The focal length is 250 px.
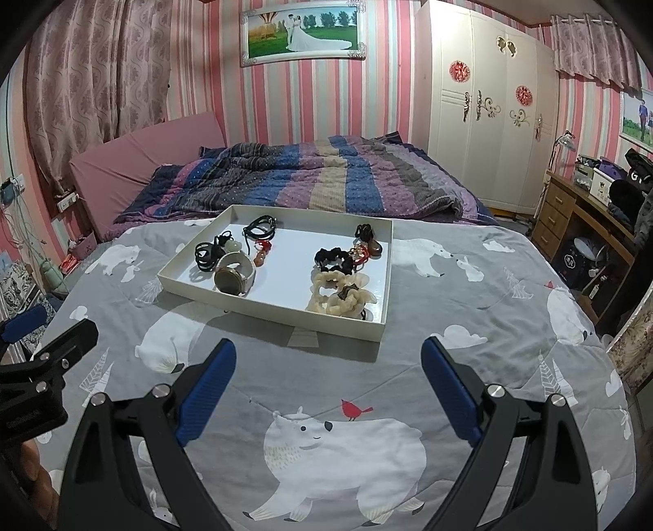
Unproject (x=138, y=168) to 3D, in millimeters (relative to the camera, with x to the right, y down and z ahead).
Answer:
(-1375, -724, 1341)

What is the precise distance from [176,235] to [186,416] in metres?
0.502

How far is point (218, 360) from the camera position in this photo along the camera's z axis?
0.319 ft

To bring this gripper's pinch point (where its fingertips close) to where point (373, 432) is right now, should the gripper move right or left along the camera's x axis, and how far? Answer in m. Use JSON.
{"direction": "right", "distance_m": 0.042}

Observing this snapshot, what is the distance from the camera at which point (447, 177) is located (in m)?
1.429

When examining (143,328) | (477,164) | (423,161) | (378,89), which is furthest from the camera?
(378,89)

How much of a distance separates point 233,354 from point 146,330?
0.268m

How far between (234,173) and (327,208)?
34.49 inches

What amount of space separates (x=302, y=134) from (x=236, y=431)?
291.4 cm

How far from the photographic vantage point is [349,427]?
201 mm

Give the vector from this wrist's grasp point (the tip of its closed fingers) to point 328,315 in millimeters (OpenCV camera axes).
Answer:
(0, 15, 139)

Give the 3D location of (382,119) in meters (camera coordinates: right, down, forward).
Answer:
(0.617, -1.648, 2.399)

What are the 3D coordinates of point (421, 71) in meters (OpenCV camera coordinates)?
(0.937, -1.953, 1.799)

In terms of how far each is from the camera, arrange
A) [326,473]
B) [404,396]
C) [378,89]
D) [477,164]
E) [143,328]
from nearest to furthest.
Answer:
[326,473] < [404,396] < [143,328] < [477,164] < [378,89]

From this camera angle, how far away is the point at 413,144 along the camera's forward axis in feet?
7.991

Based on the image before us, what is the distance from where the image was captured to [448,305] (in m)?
0.319

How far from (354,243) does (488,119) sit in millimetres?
2391

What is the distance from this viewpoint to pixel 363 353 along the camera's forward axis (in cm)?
26.7

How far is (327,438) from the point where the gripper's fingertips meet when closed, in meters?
0.135

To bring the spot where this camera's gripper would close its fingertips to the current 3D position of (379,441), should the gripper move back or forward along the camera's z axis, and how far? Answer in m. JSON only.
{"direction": "forward", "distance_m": 0.059}

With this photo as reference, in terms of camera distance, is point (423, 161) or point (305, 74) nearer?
point (423, 161)

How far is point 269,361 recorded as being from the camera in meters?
0.259

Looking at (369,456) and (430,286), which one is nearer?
(369,456)

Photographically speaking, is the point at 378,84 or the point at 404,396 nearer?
the point at 404,396

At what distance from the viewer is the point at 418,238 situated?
1.472 feet

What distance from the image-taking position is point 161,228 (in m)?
0.499

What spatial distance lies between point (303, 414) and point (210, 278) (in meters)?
0.255
